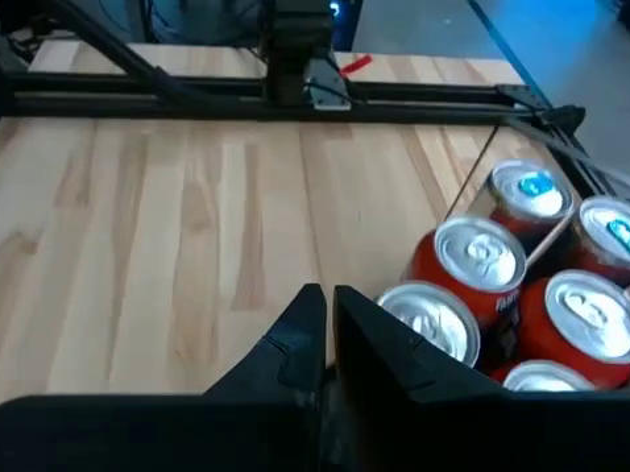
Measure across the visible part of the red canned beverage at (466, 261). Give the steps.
Physical span: about 6.0 cm
Endpoints: (425, 234), (517, 294)
Span in pixels = sqrt((517 - 425)^2 + (294 - 234)^2) = 110 px
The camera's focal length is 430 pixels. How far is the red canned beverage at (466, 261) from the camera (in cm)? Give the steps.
Depth = focal length * physical span / span in pixels = 430 * 6.0 / 110 = 23.5 cm
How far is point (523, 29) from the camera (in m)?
2.869
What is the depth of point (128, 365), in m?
0.353
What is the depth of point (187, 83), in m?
0.589
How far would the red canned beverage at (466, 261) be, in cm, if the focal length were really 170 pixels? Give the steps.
Depth = focal length * physical span / span in pixels = 170 * 6.0 / 110 = 9.3 cm
